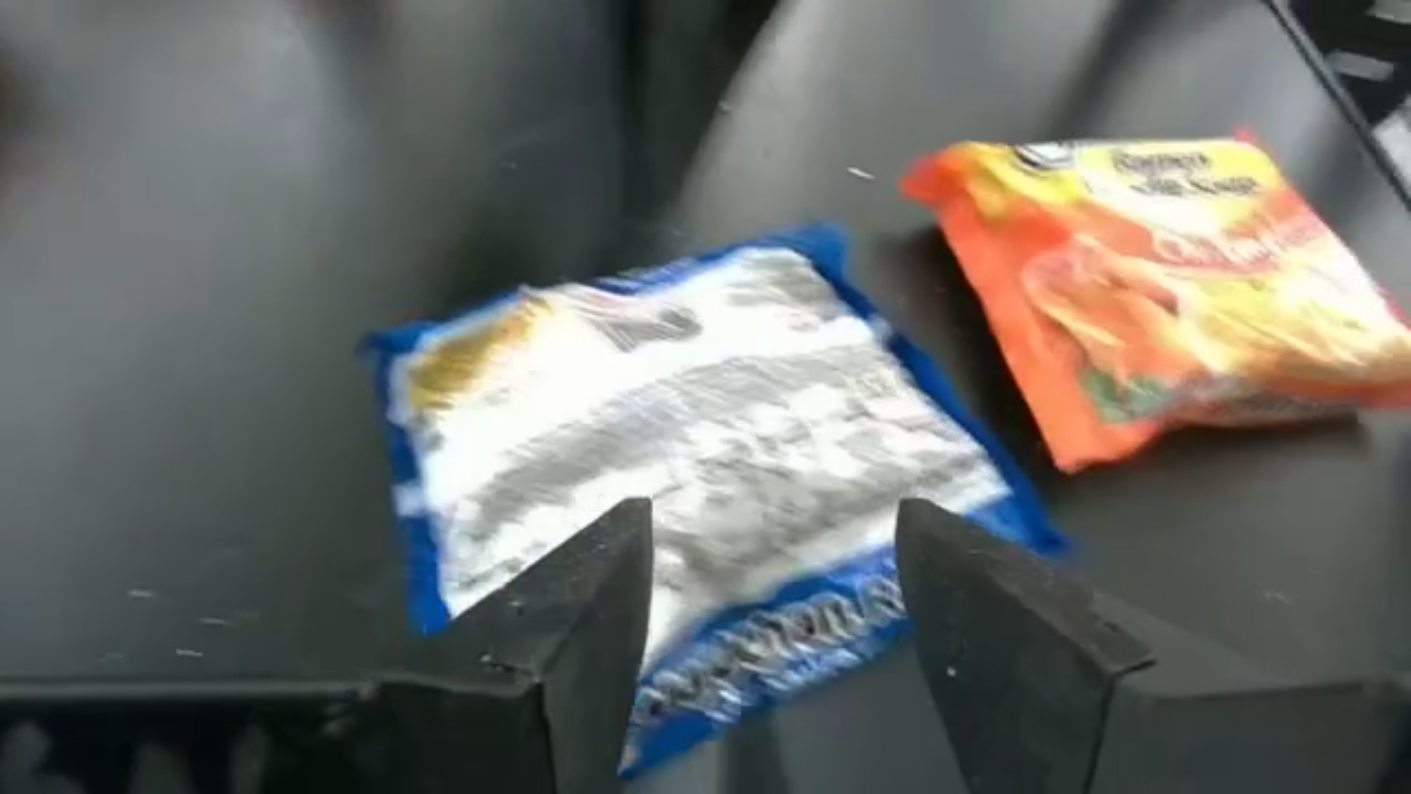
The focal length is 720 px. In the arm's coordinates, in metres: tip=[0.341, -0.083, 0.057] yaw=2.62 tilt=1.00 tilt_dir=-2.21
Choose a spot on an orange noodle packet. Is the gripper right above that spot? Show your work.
Orange noodle packet: at (1187, 309)
Spot straight below the gripper: (730, 614)
Gap right in the image ≈ 0.121 m
Gap up in the image ≈ 0.082 m
Image right, in the arm's axes = (cos(yaw), sin(yaw)) = (cos(2.62), sin(2.62)) = (-0.867, 0.498)
Image up, in the arm's axes = (-sin(yaw), cos(yaw)) = (-0.498, -0.867)
Move = gap right × image right + gap up × image up = 0.121 × (-0.867, 0.498) + 0.082 × (-0.498, -0.867) = (-0.146, -0.011) m
Target = tip + move = (0.341, -0.083) + (-0.146, -0.011) = (0.195, -0.094) m
Length of the move = √((-0.146)² + (-0.011)²) = 0.146 m
Lined up (within 0.02 m)? 0.146 ≥ 0.02, so no
